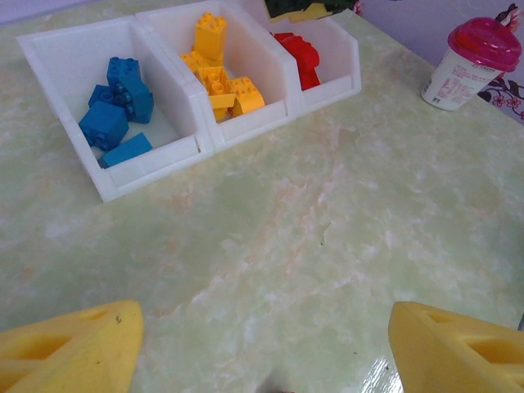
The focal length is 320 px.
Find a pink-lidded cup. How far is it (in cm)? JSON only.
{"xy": [485, 51], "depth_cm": 42.0}
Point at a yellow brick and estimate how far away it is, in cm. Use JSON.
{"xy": [211, 28], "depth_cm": 38.7}
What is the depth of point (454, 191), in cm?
42.5
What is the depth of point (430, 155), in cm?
45.2
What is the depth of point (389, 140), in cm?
45.3
